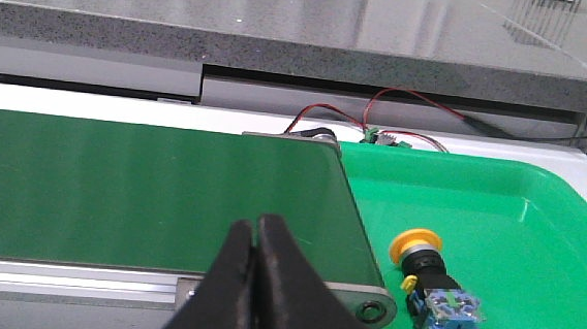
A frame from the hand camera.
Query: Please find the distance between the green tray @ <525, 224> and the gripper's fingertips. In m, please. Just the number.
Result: 0.420
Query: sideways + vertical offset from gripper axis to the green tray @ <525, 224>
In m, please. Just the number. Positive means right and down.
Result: [0.237, 0.177]
